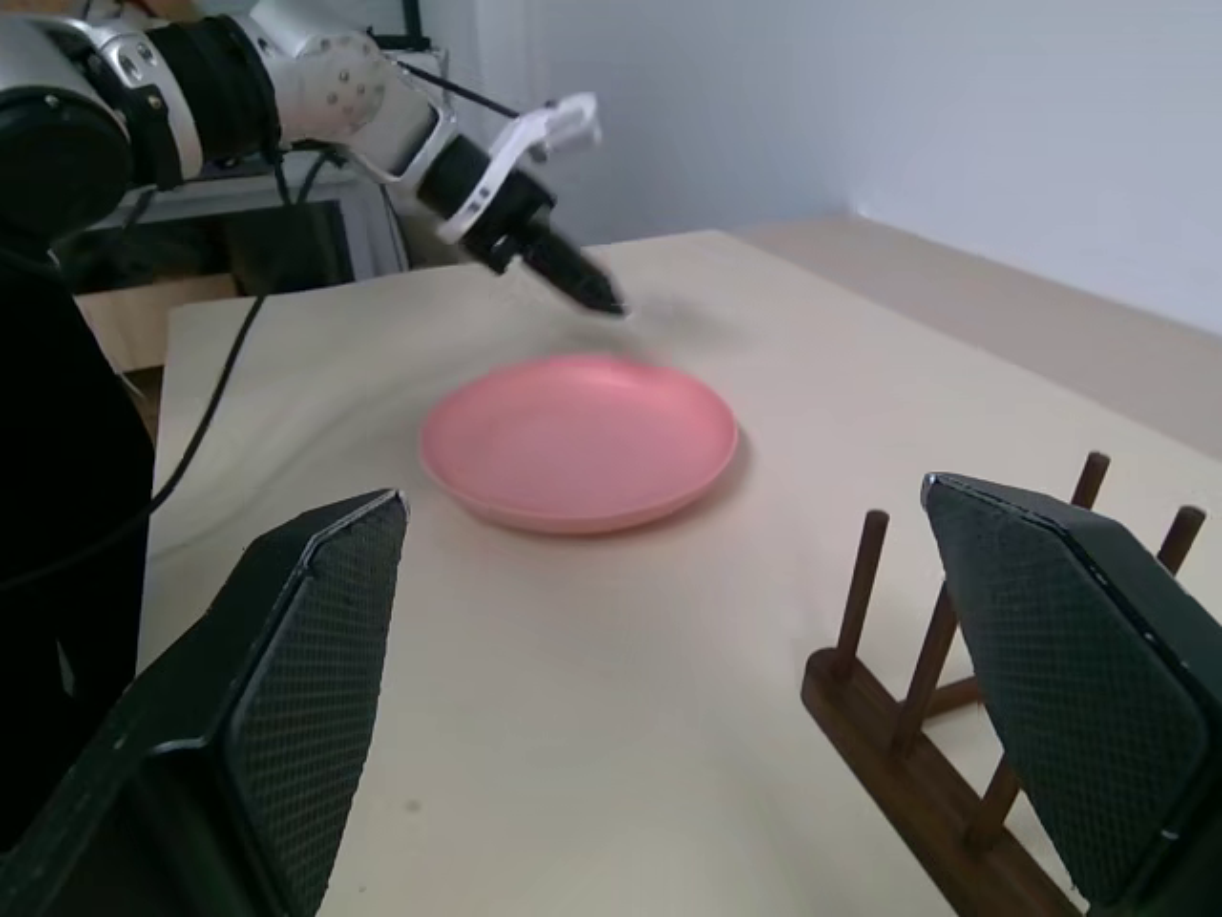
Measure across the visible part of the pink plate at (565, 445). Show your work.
Real size ≈ 17.6 cm
Edge pixels: (421, 445), (736, 445)
Apparent size = 736 - 421 = 315 px
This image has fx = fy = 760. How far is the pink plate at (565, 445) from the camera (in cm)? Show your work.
Distance from the camera = focal length × real size / apparent size = 760 × 17.6 / 315 = 42.5 cm
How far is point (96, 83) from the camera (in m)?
0.322
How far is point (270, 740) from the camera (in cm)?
6.1
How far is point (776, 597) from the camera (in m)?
0.341
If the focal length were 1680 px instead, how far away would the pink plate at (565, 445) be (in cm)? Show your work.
Distance from the camera = focal length × real size / apparent size = 1680 × 17.6 / 315 = 93.9 cm
